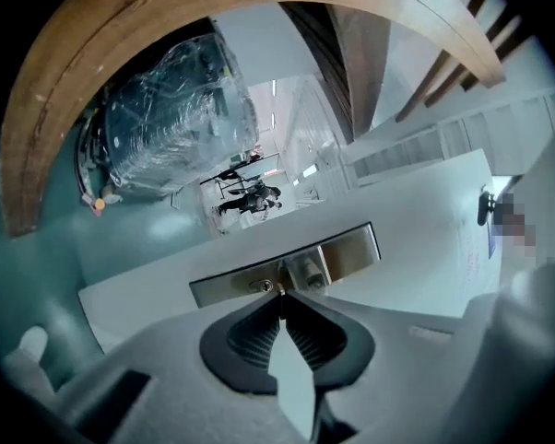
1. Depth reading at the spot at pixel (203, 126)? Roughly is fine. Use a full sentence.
The z-distance from the camera to the spot at pixel (203, 126) is 491 millimetres.
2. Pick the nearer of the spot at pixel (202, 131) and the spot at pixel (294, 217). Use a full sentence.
Between the spot at pixel (202, 131) and the spot at pixel (294, 217), the one more in the foreground is the spot at pixel (294, 217).
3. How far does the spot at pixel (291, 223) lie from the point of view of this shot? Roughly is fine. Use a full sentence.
The camera is separated from the spot at pixel (291, 223) by 216 millimetres.
